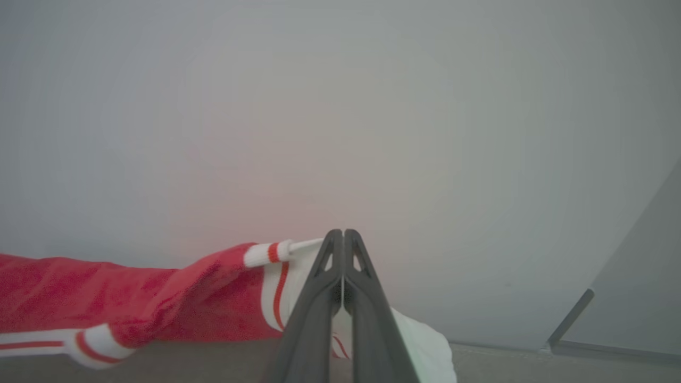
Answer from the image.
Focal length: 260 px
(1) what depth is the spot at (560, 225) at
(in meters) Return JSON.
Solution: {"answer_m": 0.280}
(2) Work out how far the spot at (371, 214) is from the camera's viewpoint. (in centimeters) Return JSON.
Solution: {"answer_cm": 30.4}
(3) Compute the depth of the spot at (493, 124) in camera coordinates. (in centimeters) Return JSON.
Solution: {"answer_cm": 24.2}
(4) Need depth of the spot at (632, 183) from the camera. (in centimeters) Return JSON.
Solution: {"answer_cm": 24.9}
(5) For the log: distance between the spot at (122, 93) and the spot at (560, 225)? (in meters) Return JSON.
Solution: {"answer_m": 0.493}
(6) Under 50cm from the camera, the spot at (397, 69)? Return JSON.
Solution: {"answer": true}
